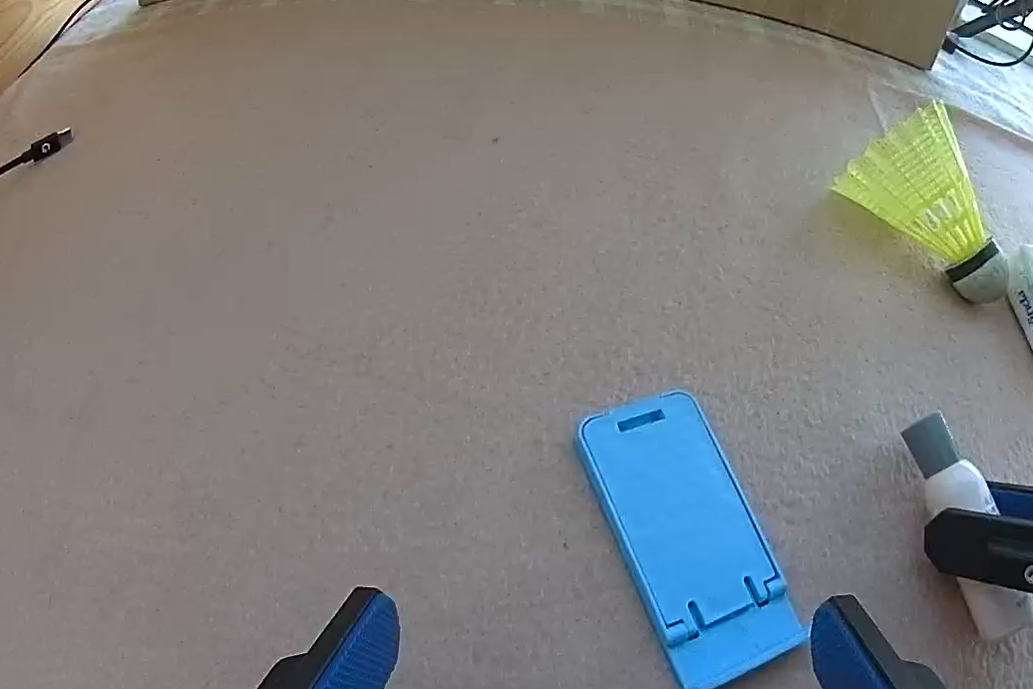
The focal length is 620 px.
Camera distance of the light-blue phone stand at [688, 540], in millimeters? 154 millimeters.
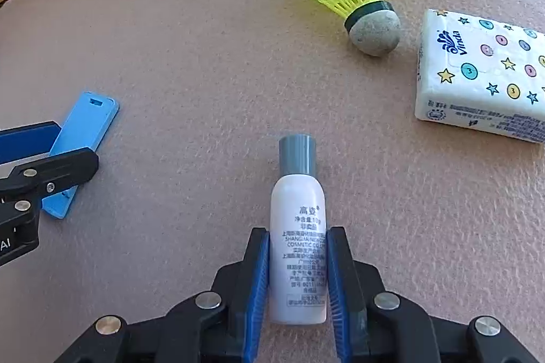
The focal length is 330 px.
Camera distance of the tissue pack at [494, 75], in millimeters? 118 millimeters.
